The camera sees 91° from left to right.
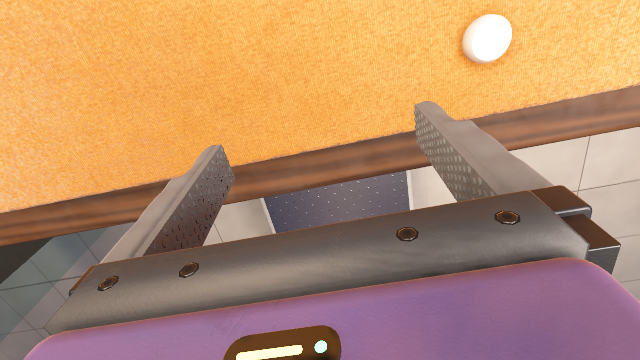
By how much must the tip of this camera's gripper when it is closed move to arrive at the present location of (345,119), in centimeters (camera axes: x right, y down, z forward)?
(2.9, -4.7, 17.1)

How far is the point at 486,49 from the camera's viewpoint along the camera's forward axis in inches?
12.03

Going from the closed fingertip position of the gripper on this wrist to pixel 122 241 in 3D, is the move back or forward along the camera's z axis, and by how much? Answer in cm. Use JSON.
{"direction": "back", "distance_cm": 7.3}

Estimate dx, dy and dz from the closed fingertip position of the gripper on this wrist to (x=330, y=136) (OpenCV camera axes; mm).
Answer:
(13, -29, 181)

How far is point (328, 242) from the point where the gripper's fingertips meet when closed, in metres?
0.12

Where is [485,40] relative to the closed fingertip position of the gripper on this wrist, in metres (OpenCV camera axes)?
(0.158, -0.112, 0.117)

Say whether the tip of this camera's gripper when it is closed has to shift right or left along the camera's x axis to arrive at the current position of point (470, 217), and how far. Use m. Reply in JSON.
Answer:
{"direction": "right", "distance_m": 0.033}

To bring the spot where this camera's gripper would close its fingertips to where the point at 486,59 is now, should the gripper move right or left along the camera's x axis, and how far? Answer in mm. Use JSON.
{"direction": "right", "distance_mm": 164}

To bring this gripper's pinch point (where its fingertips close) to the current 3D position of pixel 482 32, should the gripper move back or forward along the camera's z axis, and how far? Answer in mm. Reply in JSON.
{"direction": "forward", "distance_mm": 114}

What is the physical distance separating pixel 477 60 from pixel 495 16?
1.56 inches

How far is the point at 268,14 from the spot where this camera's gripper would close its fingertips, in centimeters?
18.9

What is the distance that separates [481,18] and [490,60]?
0.04 metres

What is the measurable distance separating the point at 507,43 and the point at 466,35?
1.53 inches

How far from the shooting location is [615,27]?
1.019 feet

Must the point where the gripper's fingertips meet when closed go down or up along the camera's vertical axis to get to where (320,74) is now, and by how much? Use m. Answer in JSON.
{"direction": "up", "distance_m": 0.089}

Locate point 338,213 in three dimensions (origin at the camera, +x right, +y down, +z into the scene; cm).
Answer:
(6.4, 11.6, 109.9)

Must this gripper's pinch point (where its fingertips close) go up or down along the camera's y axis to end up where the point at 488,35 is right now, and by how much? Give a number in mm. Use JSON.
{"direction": "up", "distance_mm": 115}

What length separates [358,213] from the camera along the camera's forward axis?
1099mm

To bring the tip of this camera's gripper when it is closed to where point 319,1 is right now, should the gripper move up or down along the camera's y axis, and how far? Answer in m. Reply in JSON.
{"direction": "up", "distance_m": 0.147}

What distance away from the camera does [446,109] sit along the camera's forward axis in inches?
13.79
